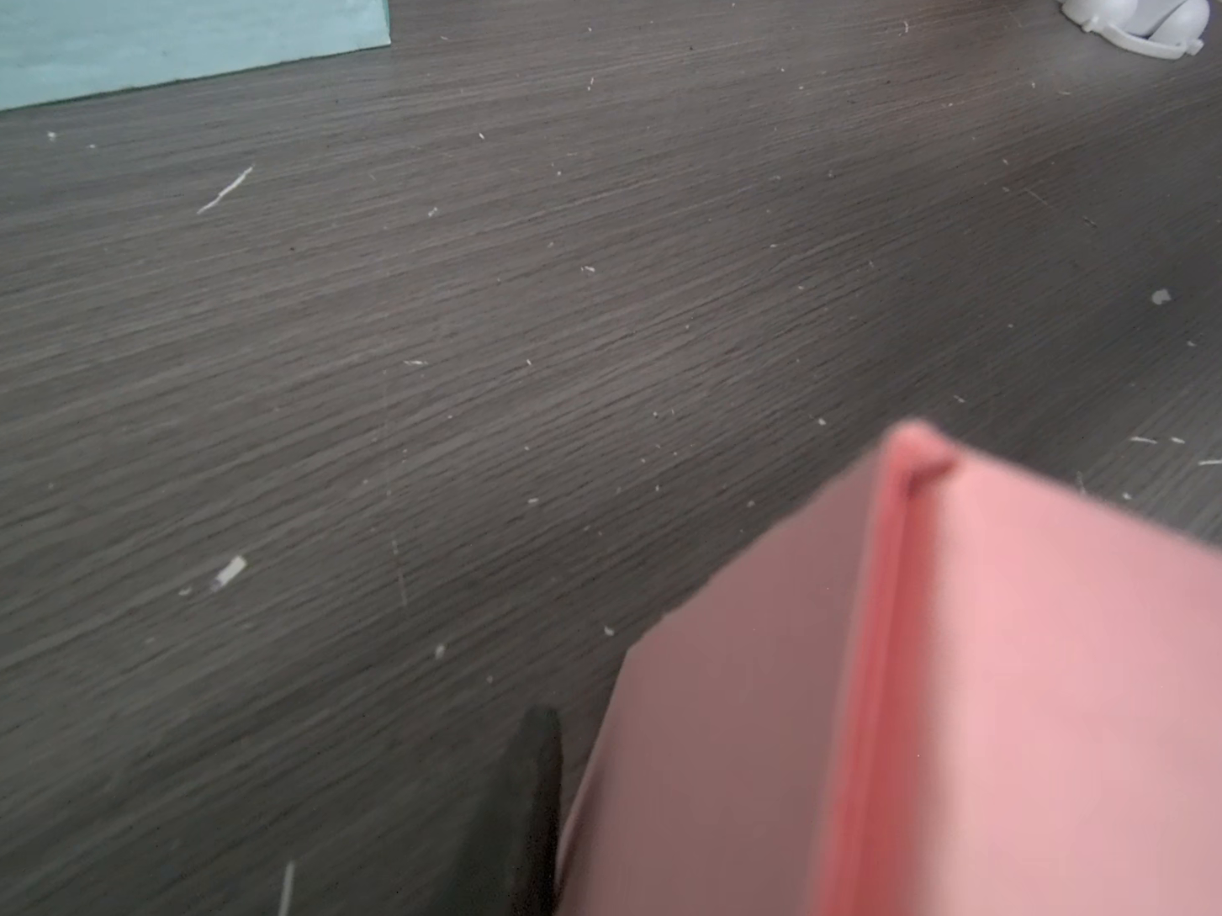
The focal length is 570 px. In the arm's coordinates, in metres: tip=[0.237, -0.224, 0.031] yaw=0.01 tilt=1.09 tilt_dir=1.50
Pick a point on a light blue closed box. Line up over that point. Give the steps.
Light blue closed box: pixel (88, 13)
Spot straight below the gripper: (592, 757)
Offset right in the image ≈ -0.160 m
Offset up in the image ≈ 0.183 m
Image right, in the arm's axes = (cos(yaw), sin(yaw)) = (cos(0.01), sin(0.01)) = (1.000, 0.010)
Image up, in the arm's axes = (-sin(yaw), cos(yaw)) = (-0.010, 1.000)
Move = offset right · image right + offset up · image up = -0.160 · (1.000, 0.010) + 0.183 · (-0.010, 1.000) = (-0.162, 0.181) m
New position = tip + move = (0.237, -0.224) + (-0.162, 0.181) = (0.075, -0.043) m
Distance to move = √((-0.162)² + 0.181²) = 0.243 m
Lined up already (within 0.02 m)? 0.243 ≥ 0.02, so no
